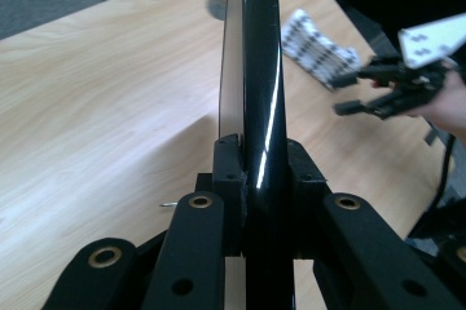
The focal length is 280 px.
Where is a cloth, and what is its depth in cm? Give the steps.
Location: (328, 61)
Edge pixels: (304, 67), (328, 38)
Size in the image = √((328 − 304)² + (67 − 38)²) = 38 px
True size ≈ 6.1 cm
Distance = focal length × true size / size in the image = 280 × 6.1 / 38 = 44.9 cm
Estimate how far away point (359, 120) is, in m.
0.519
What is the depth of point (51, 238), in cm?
32.2
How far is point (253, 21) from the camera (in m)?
0.104
